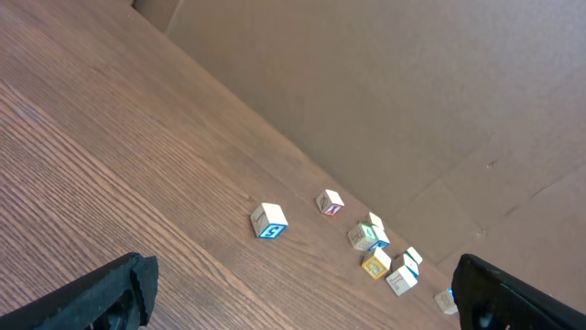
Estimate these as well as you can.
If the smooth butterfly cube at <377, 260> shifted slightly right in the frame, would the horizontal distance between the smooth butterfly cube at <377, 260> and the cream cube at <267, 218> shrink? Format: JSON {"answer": "no"}
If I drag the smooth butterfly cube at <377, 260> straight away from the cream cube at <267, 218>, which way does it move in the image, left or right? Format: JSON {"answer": "right"}
